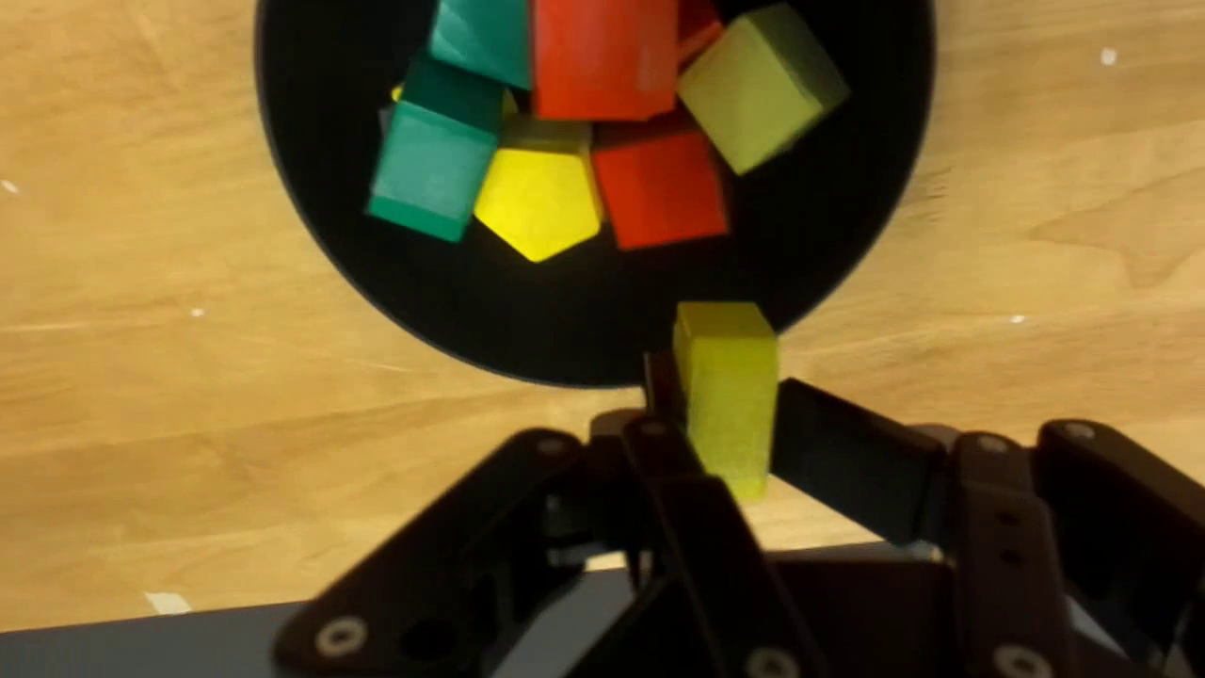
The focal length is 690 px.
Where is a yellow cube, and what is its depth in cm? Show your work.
Position in the image: (731, 387)
Endpoints: (684, 402), (776, 402)
Apparent span = 776 - 684 = 92 px
True span ~ 1.9 cm
Depth = focal length * true span / apparent span = 690 * 1.9 / 92 = 14.2 cm
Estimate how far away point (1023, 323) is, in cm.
29.4
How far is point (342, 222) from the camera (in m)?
0.204
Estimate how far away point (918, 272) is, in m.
0.279
